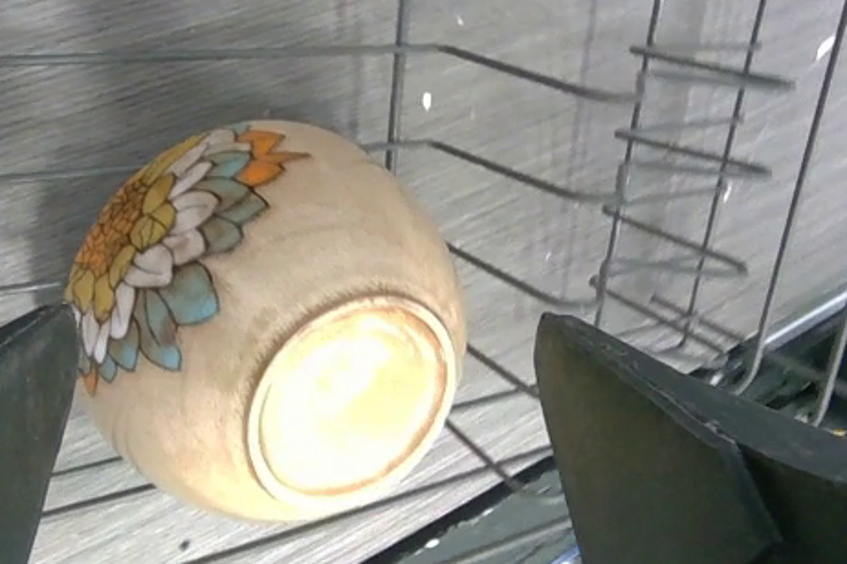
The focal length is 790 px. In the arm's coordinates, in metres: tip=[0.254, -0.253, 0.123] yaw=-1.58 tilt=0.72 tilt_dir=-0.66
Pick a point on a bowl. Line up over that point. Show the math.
Bowl: at (310, 506)
Going straight down, the gripper lands at: (234, 266)
Error right in the image: about 0.014 m
Error up in the image: about -0.063 m
Image right, in the arm's axes = (cos(yaw), sin(yaw)) = (cos(-1.58), sin(-1.58)) = (-0.009, -1.000)
Image up, in the arm's axes = (-sin(yaw), cos(yaw)) = (1.000, -0.009)
Move = error right * image right + error up * image up = 0.014 * (-0.009, -1.000) + (-0.063) * (1.000, -0.009) = (-0.063, -0.013) m
Goal = tip + move = (0.254, -0.253) + (-0.063, -0.013) = (0.191, -0.266) m
Distance to move = sqrt((-0.063)^2 + (-0.013)^2) = 0.064 m
Lined up already (within 0.02 m)? 0.064 >= 0.02, so no
